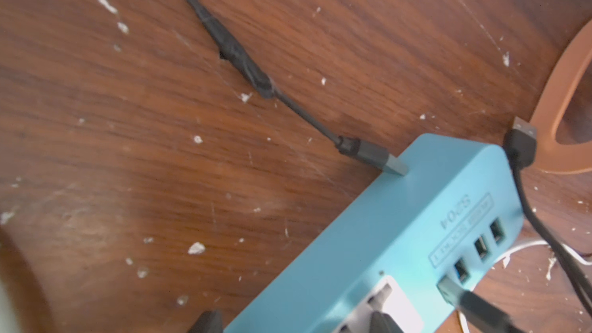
Input: Tell me which way, left or right, the TCP should go for the orange fan stand located at [564, 79].
Output: From what I can see, right.
Input: Tell me which way, left or right, the TCP should go for the black USB plug located at [452, 289].
Output: From what I can see, right.
Input: How deep is the orange fan stand located at [564, 79] relative to the fingertips, in the gripper's pointing direction, in inches? A rough figure will do.
Output: The orange fan stand located at [564, 79]: 4 inches.
